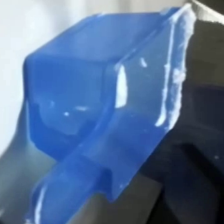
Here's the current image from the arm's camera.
The nearer to the camera, of the spot at pixel [44, 82] and the spot at pixel [206, 202], is the spot at pixel [206, 202].
The 3D distance between the translucent blue plastic scoop near [79, 99] and the spot at pixel [206, 202] comes to 6.0 centimeters.
Measured point to point, the spot at pixel [134, 191] and the spot at pixel [44, 82] are 21.5 centimeters apart.
Relative to the camera, the translucent blue plastic scoop near [79, 99] sits at a depth of 18.5 centimeters.
The depth of the spot at pixel [169, 202] is 17.8 centimeters.
